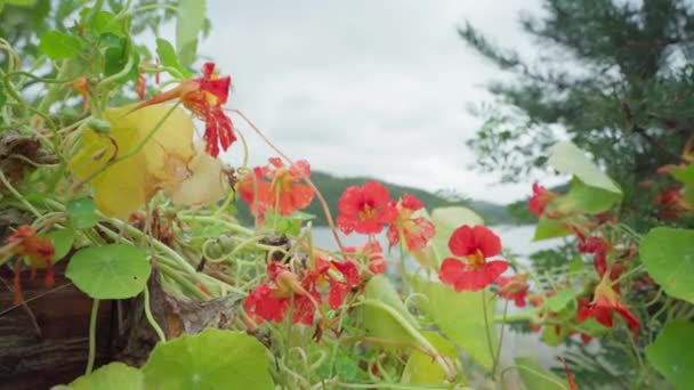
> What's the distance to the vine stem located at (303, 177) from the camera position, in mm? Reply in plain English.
The vine stem located at (303, 177) is at a depth of 906 millimetres.
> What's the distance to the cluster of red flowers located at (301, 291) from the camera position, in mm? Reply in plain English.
The cluster of red flowers located at (301, 291) is at a depth of 760 millimetres.
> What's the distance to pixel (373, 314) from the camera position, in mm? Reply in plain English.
Pixel (373, 314) is at a depth of 913 millimetres.
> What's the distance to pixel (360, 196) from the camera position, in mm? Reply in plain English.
Pixel (360, 196) is at a depth of 976 millimetres.
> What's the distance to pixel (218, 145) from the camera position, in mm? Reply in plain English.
Pixel (218, 145) is at a depth of 783 millimetres.
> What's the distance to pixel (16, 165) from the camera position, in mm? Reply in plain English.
Pixel (16, 165) is at a depth of 801 millimetres.
